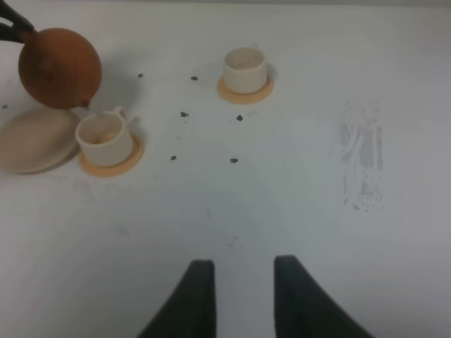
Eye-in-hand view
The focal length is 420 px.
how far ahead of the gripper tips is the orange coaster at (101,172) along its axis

Around 28.5 centimetres

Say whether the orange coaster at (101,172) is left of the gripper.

Yes

